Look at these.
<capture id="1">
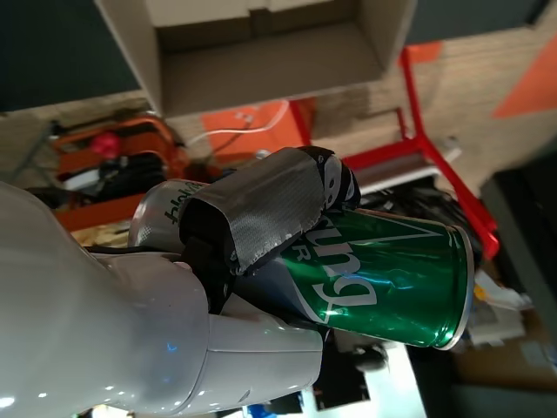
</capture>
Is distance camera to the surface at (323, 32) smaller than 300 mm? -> No
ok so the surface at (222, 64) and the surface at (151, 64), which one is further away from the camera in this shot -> surface at (222, 64)
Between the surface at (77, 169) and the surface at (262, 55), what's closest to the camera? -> surface at (262, 55)
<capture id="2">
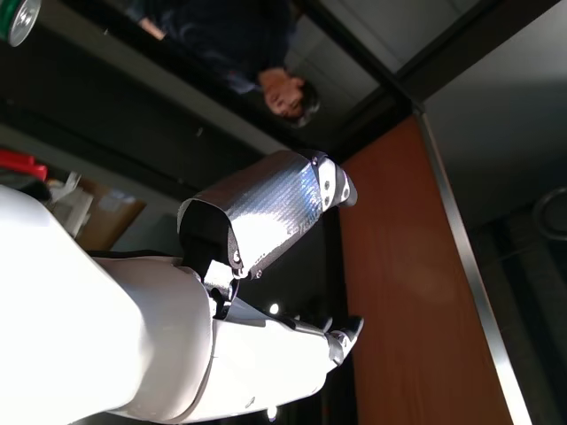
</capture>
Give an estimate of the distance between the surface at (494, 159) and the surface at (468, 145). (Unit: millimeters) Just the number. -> 285
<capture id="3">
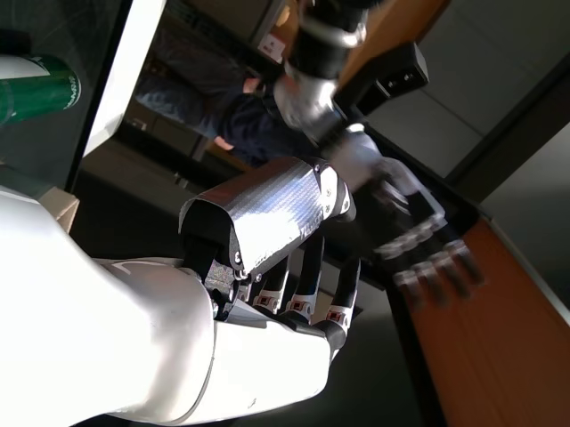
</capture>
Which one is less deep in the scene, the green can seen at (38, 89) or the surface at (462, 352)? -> green can seen at (38, 89)
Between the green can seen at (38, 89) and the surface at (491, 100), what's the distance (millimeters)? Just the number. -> 2474
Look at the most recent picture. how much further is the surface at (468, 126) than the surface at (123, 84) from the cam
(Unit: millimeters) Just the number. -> 1649
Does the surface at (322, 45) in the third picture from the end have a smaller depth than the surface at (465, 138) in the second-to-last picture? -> Yes
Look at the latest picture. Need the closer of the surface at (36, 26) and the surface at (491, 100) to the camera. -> surface at (36, 26)
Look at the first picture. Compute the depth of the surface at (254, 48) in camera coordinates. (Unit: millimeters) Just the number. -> 357
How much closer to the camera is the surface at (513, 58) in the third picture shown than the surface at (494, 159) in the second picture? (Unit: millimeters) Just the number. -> 465
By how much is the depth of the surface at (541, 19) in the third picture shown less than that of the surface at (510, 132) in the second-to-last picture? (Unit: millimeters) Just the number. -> 367
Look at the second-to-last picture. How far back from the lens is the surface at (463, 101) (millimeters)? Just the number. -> 2152
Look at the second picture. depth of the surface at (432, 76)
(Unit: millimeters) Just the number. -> 2150
